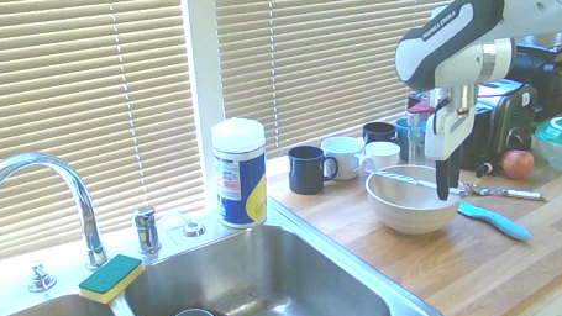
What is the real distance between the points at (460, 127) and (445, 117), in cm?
9.1
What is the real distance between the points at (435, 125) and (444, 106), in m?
0.046
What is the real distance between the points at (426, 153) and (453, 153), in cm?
14.2
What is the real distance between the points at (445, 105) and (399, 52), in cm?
14.8
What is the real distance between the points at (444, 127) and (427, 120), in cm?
3.0
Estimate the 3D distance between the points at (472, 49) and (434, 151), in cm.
18.2
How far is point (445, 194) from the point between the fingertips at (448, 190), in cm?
4.7
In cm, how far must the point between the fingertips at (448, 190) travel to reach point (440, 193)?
4.7
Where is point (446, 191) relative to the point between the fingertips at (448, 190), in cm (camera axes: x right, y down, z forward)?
-2.2, -0.1, -4.5
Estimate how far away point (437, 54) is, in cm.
67.6
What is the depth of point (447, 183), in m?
0.882
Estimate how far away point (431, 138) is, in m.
0.824
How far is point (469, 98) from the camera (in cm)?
84.1
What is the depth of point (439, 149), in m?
0.820
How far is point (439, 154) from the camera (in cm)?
82.3
